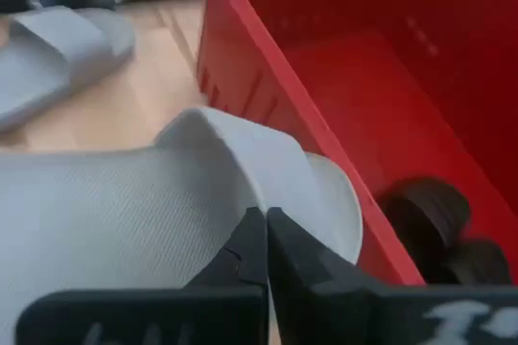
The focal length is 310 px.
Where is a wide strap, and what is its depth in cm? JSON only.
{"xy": [52, 24], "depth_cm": 37.2}
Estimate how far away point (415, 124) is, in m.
0.550
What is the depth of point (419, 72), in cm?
58.1
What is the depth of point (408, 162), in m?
0.516
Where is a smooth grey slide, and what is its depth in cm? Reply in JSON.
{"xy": [67, 47], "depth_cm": 36.4}
